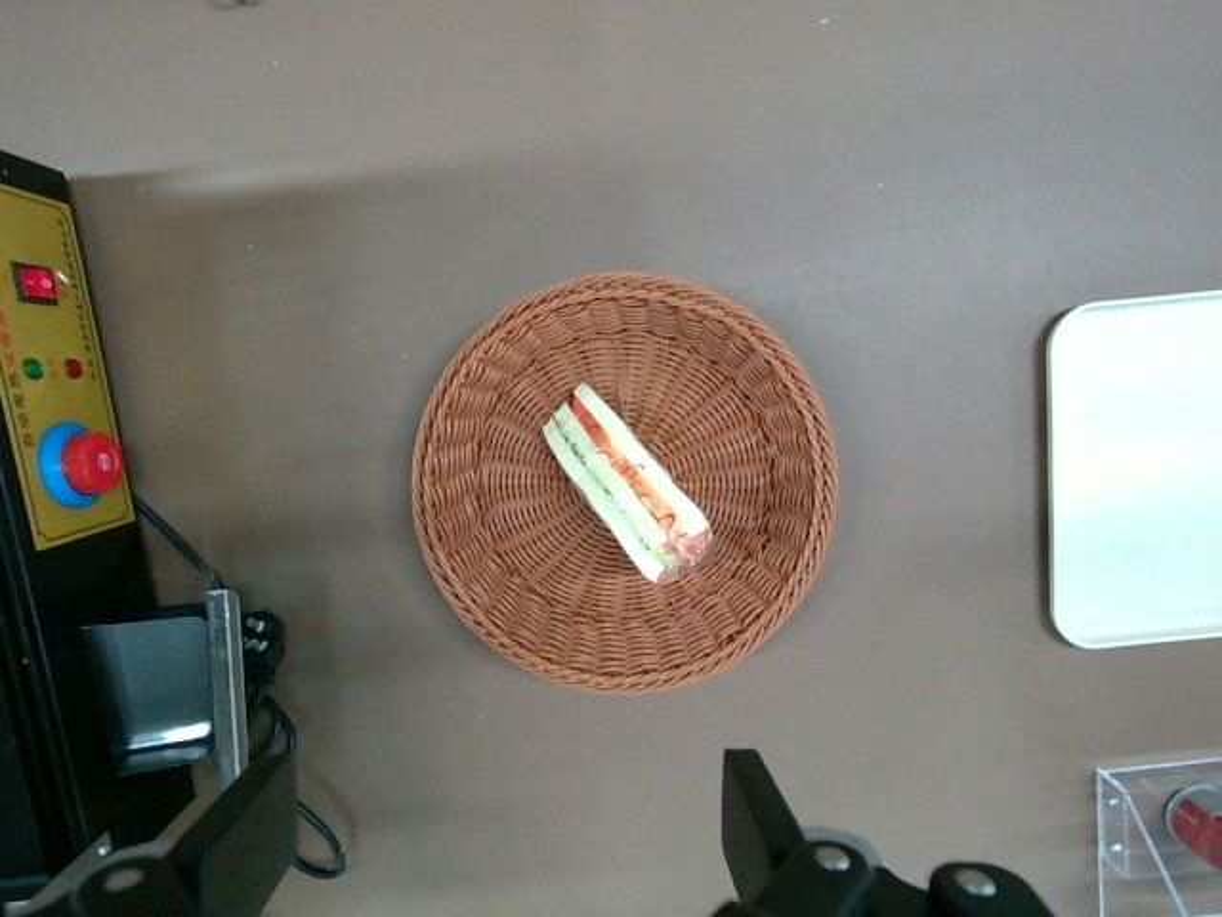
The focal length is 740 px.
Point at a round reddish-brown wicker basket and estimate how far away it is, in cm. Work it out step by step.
Position in the image: (501, 575)
Edge pixels: (411, 483), (837, 483)
Span in the image = 837 - 411 = 426 px
True span ≈ 29.4 cm
Depth = focal length × true span / span in the image = 740 × 29.4 / 426 = 51.1 cm
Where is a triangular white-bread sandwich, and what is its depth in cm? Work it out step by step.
Position in the image: (629, 484)
Edge pixels: (594, 510), (653, 459)
Span in the image = √((653 - 594)² + (510 - 459)²) = 78 px
True span ≈ 5.1 cm
Depth = focal length × true span / span in the image = 740 × 5.1 / 78 = 48.4 cm
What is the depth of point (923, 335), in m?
0.551
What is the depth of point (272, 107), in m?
0.533
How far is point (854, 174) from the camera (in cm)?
53.6
